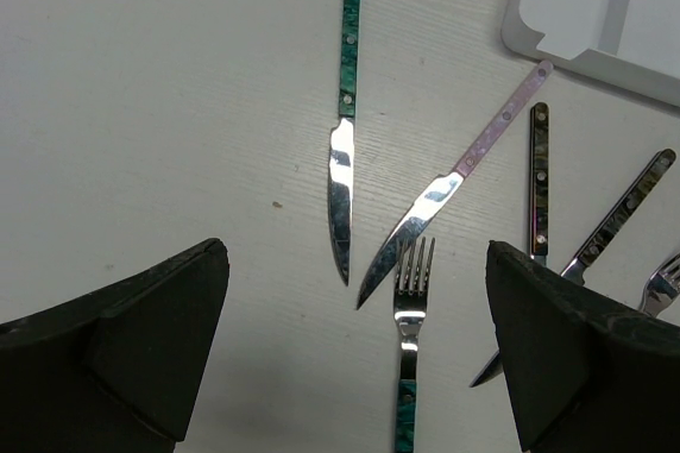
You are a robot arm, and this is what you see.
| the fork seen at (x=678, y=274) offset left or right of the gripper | 0.237m to the right. |
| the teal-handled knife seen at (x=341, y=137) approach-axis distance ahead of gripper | 0.168m. |
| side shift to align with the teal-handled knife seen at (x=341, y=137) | 0.017m to the left. |
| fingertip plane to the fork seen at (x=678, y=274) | 0.097m. |
